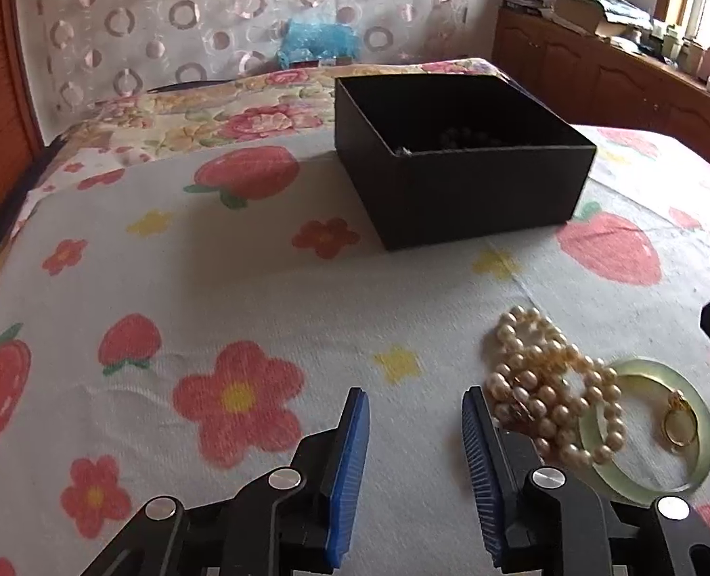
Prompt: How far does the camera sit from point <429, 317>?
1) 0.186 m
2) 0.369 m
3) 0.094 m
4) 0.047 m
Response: 1) 0.186 m

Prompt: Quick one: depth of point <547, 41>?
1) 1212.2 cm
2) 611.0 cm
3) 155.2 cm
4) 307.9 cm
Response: 3) 155.2 cm

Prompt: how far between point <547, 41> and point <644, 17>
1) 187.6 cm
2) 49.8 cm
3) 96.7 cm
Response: 2) 49.8 cm

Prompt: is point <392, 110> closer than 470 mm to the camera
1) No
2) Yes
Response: 2) Yes

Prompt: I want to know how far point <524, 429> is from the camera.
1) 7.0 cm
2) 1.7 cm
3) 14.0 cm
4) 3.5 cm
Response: 3) 14.0 cm

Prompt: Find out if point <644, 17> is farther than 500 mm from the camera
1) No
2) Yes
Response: 2) Yes

